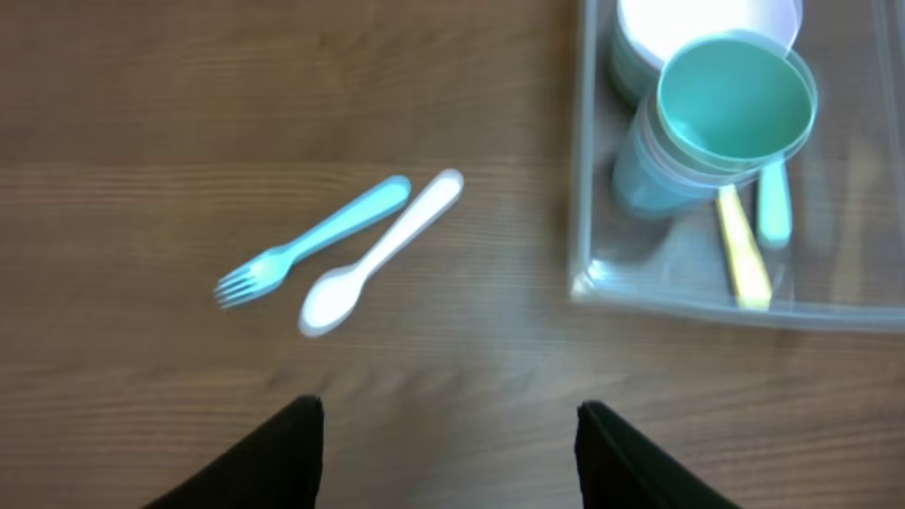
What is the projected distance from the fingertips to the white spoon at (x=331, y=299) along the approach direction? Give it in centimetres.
about 21.8 centimetres
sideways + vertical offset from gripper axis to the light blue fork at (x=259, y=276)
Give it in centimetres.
left by 14.5 centimetres, down by 9.2 centimetres
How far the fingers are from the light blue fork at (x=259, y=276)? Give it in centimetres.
about 28.7 centimetres
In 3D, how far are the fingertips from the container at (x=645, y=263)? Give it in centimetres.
about 28.3 centimetres
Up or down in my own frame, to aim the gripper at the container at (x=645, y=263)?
down
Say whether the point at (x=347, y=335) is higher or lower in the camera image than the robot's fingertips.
higher
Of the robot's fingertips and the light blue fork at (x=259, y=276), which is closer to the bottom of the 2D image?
the robot's fingertips
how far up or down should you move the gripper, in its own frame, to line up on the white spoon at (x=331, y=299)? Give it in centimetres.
down by 10.4 centimetres
